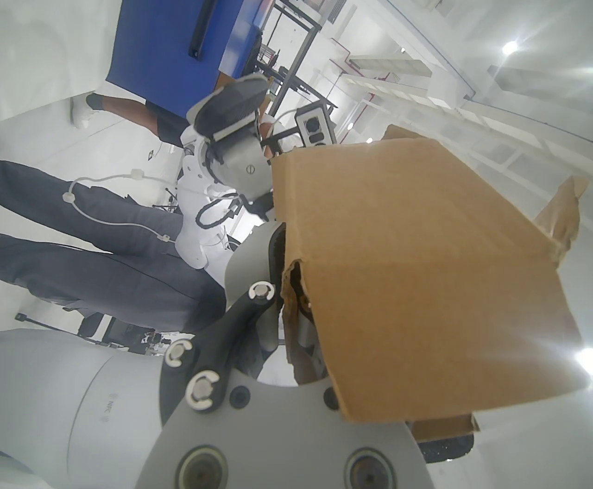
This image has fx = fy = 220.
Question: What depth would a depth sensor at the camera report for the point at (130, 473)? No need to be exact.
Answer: 11 inches.

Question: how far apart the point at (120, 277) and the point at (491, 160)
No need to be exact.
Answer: 233 inches.

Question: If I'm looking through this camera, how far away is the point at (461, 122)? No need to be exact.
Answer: 182 inches.

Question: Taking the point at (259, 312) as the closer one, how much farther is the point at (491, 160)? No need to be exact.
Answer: 158 inches.

